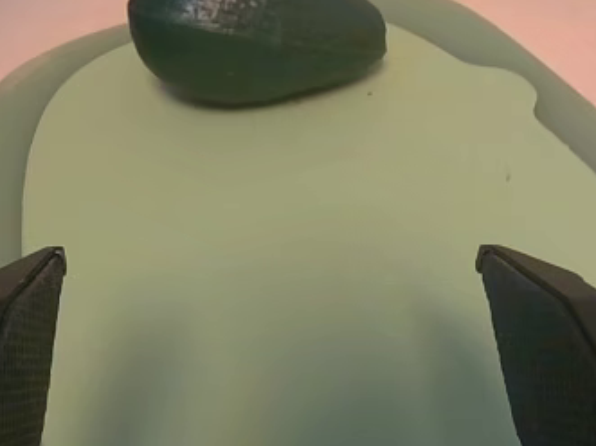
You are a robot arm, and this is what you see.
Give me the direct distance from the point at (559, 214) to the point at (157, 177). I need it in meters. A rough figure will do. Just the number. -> 0.13
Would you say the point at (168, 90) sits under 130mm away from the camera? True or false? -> False.
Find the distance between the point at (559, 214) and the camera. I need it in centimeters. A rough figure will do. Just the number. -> 23
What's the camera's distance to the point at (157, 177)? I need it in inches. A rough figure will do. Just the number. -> 10
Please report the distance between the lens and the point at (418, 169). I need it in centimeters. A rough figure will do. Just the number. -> 24
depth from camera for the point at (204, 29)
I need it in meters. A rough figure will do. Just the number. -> 0.24
